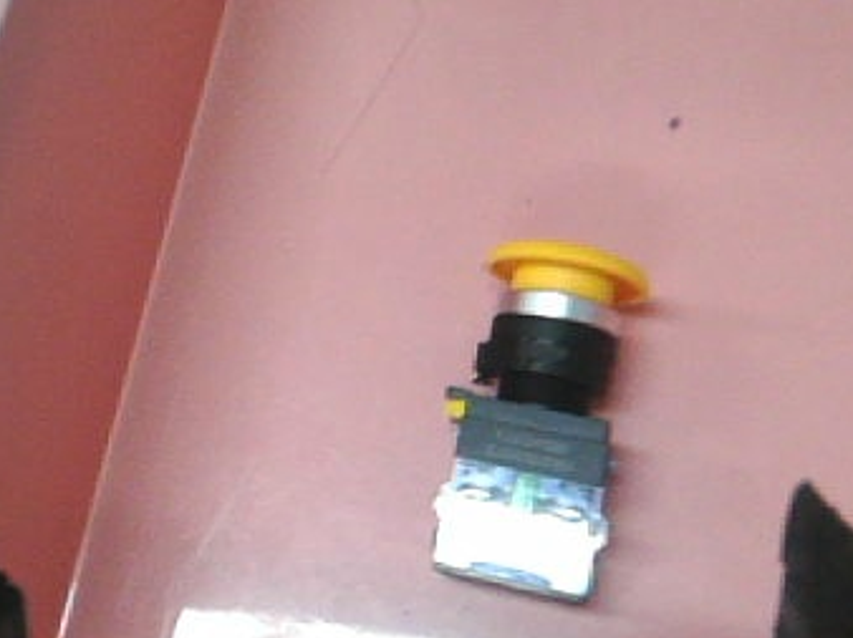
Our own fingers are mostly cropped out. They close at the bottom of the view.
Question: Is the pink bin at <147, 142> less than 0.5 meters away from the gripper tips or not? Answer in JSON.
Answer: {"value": true}

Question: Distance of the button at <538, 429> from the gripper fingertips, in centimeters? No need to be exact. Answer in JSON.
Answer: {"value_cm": 16}

